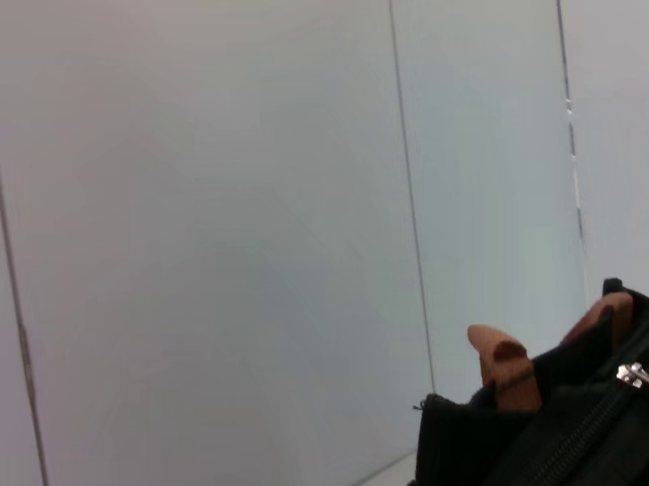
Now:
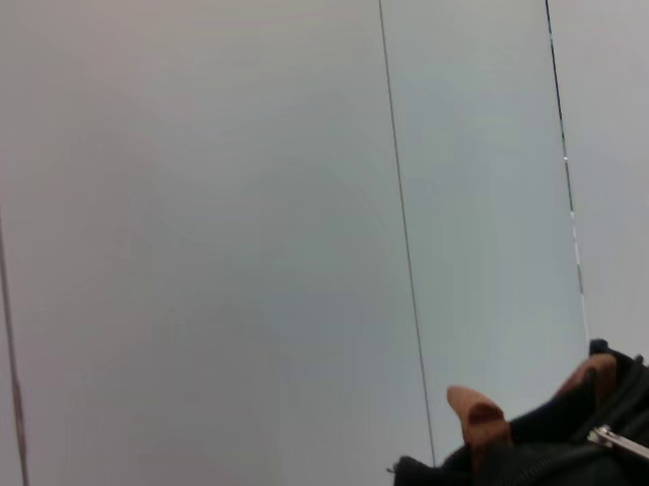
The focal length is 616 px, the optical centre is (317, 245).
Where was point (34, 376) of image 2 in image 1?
[40, 319]
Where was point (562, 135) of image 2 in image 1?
[565, 75]
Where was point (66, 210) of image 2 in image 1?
[65, 150]
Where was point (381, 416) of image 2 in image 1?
[384, 358]
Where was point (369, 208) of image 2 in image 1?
[372, 150]
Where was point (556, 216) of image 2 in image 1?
[557, 159]
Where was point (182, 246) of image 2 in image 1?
[184, 189]
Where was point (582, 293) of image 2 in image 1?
[581, 236]
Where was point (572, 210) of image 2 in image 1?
[573, 153]
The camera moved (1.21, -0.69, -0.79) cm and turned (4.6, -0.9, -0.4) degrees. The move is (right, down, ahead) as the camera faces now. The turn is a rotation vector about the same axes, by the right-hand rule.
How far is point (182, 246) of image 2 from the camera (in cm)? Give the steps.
In image 1: (184, 189)
Lens distortion: small
With the camera's turn undone = (184, 189) rotated by (-4.6, 0.9, 0.4) degrees = (195, 238)
Shift in x = 195 − 182 = 13 px
Pixels from centre = 195 − 317 = -122 px
Depth = (focal length × move right − pixels from centre × move ahead) / shift = (616 × 1.21 − (-122) × (-0.79)) / 13 = (745.36 − 96.38) / 13 = 648.98 / 13 = 49.9 cm
